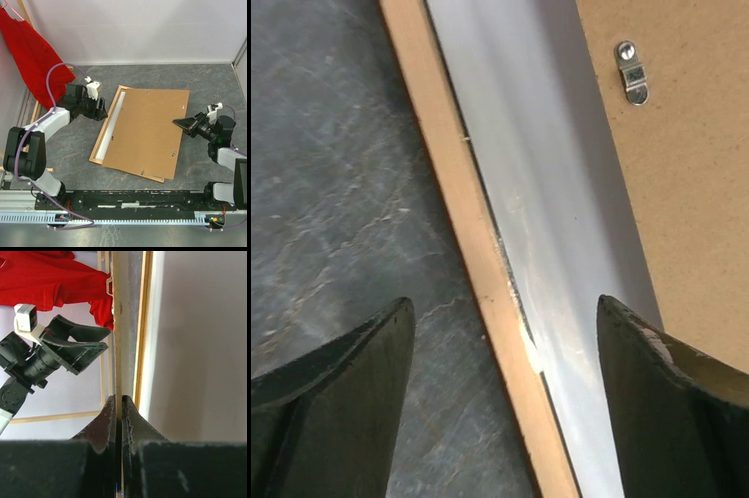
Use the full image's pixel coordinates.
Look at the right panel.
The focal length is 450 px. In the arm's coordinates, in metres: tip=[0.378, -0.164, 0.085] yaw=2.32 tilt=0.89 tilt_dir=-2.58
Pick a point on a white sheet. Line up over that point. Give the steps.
White sheet: pixel (538, 186)
Going straight down, the gripper lands at: (478, 290)
Offset right in the picture ~ 0.034 m
Offset up in the picture ~ 0.049 m
Picture right, in the arm's axes = (cos(yaw), sin(yaw)) = (cos(2.32), sin(2.32)) = (-0.681, 0.732)
Picture up, in the arm's axes = (-sin(yaw), cos(yaw)) = (-0.732, -0.681)
Move = offset right * picture right + offset up * picture up = 0.034 * (-0.681, 0.732) + 0.049 * (-0.732, -0.681) = (-0.059, -0.008) m
Target = tip + move = (0.378, -0.164) + (-0.059, -0.008) = (0.319, -0.172) m
Distance to move = sqrt((-0.059)**2 + (-0.008)**2) = 0.060 m
Lined up already (within 0.02 m)? 0.060 >= 0.02, so no
